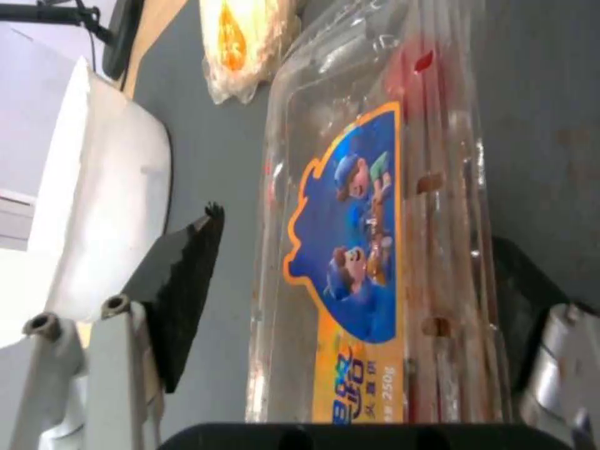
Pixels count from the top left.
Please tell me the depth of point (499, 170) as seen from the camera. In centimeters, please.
11.9

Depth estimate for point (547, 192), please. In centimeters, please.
10.8

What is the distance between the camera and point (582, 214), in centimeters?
10.1

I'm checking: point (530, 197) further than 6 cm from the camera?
Yes

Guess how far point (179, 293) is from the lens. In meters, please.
0.092

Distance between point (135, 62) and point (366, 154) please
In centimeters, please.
58.1

